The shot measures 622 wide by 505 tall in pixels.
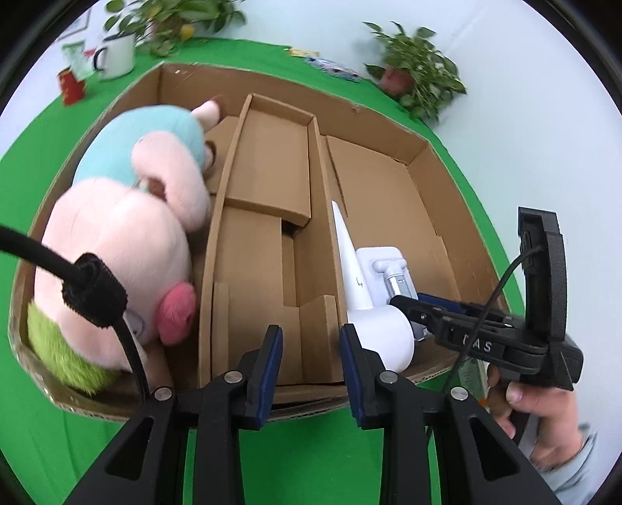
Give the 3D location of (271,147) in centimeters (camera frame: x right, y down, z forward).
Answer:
(-3.6, -10.9, 20.2)

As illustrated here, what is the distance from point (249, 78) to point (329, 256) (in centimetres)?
27.6

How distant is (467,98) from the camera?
613 mm

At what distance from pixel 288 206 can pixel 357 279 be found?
0.080 m

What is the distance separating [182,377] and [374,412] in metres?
0.127

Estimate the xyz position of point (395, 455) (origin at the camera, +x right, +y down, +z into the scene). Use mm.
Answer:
(21, 48, 43)

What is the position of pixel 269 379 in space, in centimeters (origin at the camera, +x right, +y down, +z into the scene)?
(-1.5, 4.2, 8.0)

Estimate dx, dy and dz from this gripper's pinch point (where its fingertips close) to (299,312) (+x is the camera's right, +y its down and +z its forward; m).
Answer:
(-0.006, -0.003, 0.025)

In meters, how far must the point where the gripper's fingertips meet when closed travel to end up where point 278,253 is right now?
0.060

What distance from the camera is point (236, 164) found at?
171 mm

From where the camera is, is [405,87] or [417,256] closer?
[417,256]

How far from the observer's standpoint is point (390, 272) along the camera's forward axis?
22.6cm

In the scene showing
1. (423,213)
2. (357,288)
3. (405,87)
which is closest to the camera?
(357,288)

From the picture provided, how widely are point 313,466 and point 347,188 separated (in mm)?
318

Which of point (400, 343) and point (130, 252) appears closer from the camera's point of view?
point (130, 252)

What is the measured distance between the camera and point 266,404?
0.072 meters

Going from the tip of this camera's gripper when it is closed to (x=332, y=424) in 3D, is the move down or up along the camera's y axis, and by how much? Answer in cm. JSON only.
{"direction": "down", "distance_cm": 10.3}

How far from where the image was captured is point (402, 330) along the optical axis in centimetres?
16.8

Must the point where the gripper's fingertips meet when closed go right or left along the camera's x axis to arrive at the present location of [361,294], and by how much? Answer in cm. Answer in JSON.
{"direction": "right", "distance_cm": 4.1}

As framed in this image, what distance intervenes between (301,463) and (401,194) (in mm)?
384

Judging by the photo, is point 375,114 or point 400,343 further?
point 375,114

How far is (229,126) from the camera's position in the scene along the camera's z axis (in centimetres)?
26.9

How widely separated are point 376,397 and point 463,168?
36.28 inches

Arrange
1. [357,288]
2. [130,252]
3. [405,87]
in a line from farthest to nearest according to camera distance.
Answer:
1. [405,87]
2. [357,288]
3. [130,252]

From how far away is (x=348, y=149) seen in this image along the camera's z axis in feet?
1.148

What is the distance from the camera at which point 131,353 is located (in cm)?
6.1

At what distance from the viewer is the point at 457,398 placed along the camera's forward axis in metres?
0.058
